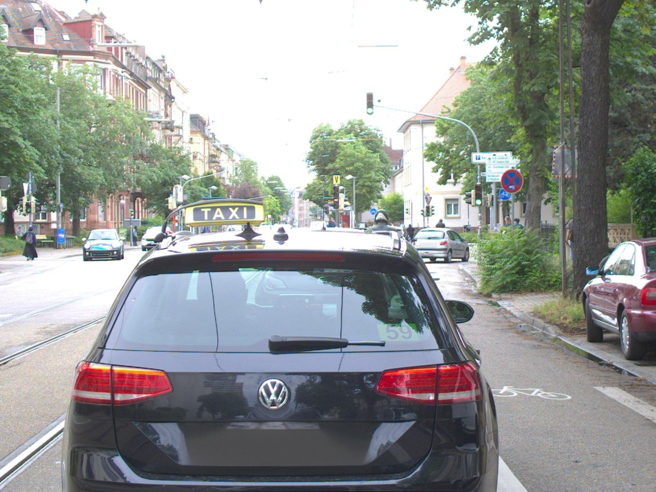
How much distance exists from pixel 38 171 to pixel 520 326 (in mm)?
57494

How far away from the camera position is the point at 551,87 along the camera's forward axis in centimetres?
2968

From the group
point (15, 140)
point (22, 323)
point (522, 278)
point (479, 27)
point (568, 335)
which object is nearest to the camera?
point (568, 335)

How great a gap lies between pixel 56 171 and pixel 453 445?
2843 inches

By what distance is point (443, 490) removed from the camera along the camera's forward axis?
16.4 ft

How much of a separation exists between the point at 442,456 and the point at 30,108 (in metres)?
73.2

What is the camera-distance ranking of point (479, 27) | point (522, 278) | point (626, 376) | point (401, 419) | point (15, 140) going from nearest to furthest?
1. point (401, 419)
2. point (626, 376)
3. point (522, 278)
4. point (479, 27)
5. point (15, 140)

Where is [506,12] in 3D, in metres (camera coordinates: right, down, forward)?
(3.69, -4.82, 29.09)

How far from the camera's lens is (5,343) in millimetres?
18084

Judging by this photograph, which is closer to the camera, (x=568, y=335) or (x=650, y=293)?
(x=650, y=293)

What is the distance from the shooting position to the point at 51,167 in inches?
2953

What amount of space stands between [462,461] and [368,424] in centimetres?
37

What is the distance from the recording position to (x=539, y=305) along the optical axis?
88.1 ft

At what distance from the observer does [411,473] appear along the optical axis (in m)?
5.04

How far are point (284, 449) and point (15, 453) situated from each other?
474cm

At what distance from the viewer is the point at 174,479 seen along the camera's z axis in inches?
196

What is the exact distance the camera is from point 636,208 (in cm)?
3976

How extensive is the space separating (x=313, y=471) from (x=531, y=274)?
1068 inches

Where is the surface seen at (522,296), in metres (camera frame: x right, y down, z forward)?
(4.25, 1.09, 30.57)

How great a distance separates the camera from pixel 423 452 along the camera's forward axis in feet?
16.6

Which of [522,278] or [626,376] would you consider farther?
[522,278]

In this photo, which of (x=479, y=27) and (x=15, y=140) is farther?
(x=15, y=140)

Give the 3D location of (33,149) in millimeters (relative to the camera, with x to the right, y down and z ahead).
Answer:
(-15391, -5029, 73441)
